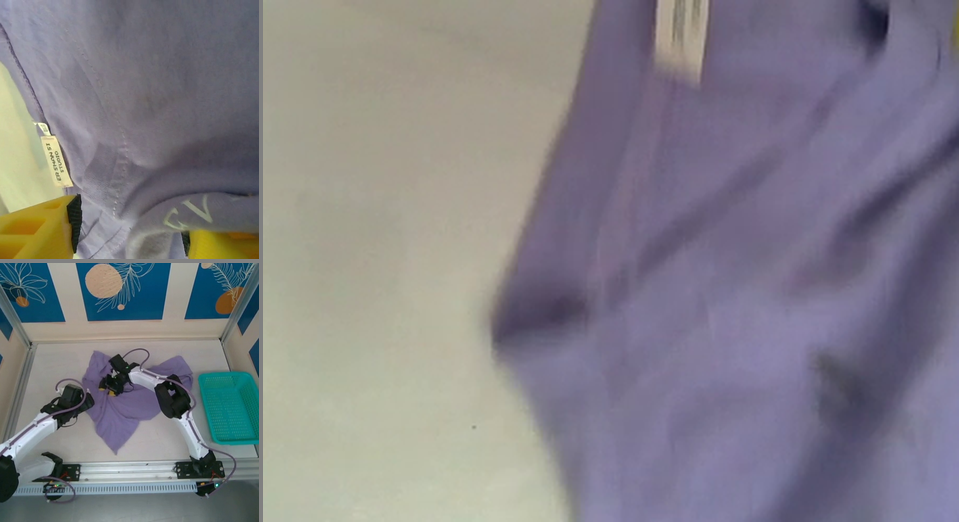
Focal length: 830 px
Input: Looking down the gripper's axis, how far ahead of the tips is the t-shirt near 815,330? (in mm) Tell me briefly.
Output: Approx. 96 millimeters.
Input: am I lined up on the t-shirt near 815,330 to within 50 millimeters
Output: no
